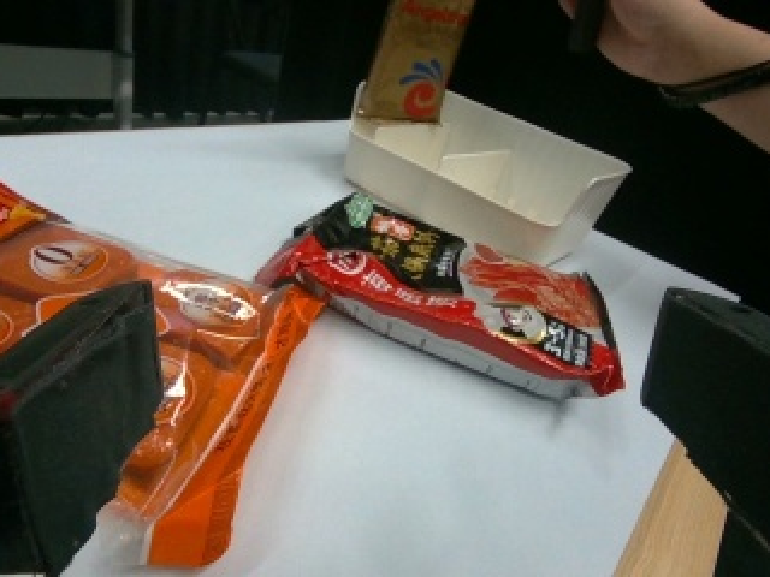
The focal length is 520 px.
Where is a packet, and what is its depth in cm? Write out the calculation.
Position in the image: (417, 58)
Edges: (378, 45), (452, 69)
Apparent span = sqrt((452 - 378)**2 + (69 - 45)**2) = 78 px
Physical span ~ 7.5 cm
Distance = focal length * physical span / apparent span = 520 * 7.5 / 78 = 50.0 cm
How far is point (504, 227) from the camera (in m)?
0.414
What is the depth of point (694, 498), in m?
0.263
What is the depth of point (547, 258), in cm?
42.7
